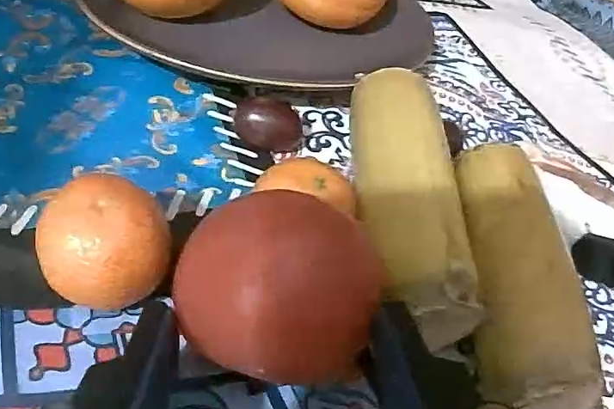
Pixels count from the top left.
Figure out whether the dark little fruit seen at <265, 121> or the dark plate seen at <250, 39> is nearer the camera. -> The dark little fruit
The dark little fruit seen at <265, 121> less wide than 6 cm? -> Yep
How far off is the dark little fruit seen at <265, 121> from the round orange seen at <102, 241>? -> 9.4 cm
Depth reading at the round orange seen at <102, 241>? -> 12.3 cm
